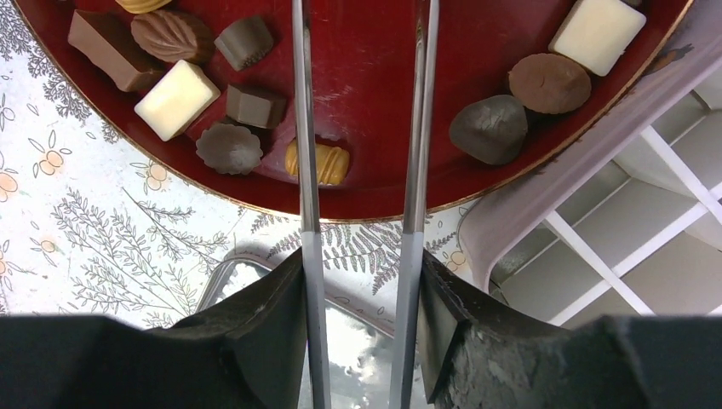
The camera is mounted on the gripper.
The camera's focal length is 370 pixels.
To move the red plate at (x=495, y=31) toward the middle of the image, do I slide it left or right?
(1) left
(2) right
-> 1
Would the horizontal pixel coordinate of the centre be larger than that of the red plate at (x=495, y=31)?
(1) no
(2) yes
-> 1
